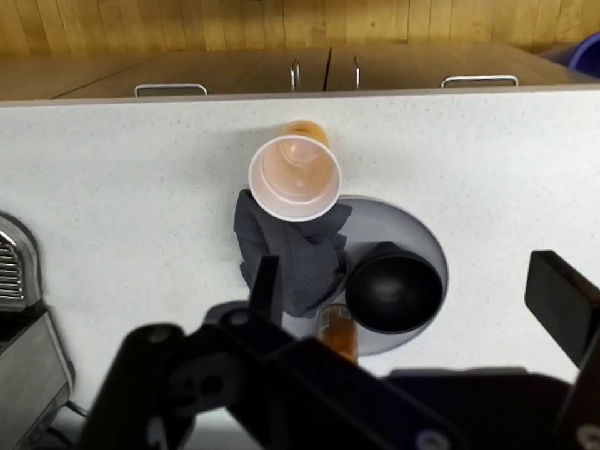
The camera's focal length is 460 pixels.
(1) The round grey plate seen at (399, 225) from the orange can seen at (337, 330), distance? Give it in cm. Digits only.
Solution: 16
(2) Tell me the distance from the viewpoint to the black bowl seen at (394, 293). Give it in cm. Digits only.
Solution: 60
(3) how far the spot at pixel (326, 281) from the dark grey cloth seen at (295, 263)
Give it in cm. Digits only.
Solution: 6
